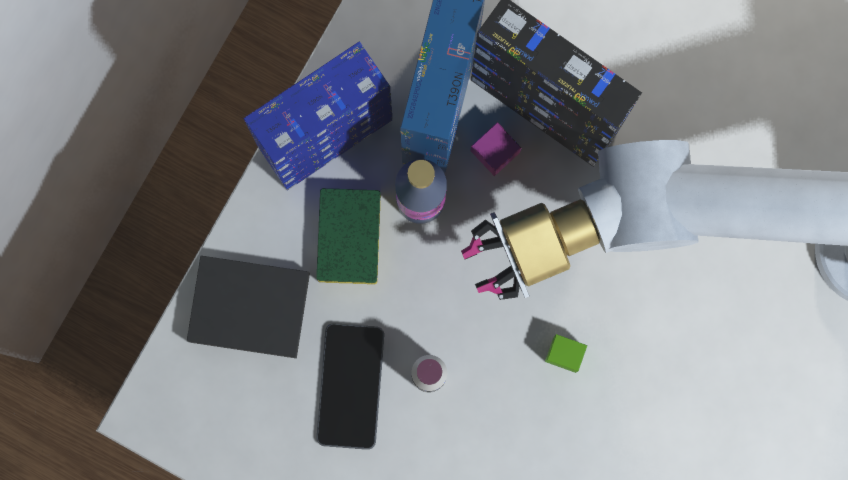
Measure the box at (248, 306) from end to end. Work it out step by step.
Actual size ≈ 13.6 cm
Edges: (193, 298), (303, 315)
Size in the image = √((303 − 193)² + (315 − 298)²) = 111 px
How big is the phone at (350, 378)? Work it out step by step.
Actual size ≈ 14.8 cm
Edges: (345, 447), (355, 325)
Size in the image = √((355 − 345)² + (447 − 325)²) = 122 px
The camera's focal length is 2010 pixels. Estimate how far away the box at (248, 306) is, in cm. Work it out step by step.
Distance = focal length × actual size / size in the image = 2010 × 13.6 / 111 = 246.3 cm
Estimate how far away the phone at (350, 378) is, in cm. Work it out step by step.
Distance = focal length × actual size / size in the image = 2010 × 14.8 / 122 = 243.8 cm
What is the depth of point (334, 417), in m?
2.436
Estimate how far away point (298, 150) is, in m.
2.265
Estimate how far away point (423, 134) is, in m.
2.214
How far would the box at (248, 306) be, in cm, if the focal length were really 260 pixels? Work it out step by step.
Distance = focal length × actual size / size in the image = 260 × 13.6 / 111 = 31.9 cm
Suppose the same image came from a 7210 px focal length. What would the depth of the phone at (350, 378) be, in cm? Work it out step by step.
Distance = focal length × actual size / size in the image = 7210 × 14.8 / 122 = 874.7 cm
